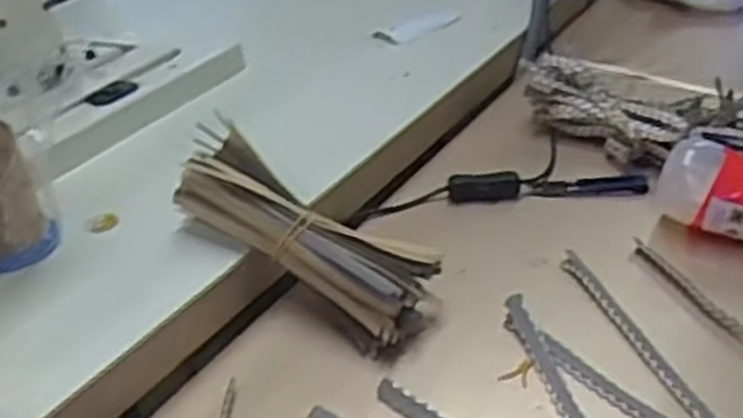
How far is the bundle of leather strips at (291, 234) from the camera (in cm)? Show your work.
Edges: (184, 164), (426, 320)
True size ≈ 20.4 cm
Apparent size = sqrt((426 - 184)^2 + (320 - 164)^2) = 288 px
Focal length ≈ 910 px
Distance = focal length * true size / apparent size = 910 * 20.4 / 288 = 64.5 cm
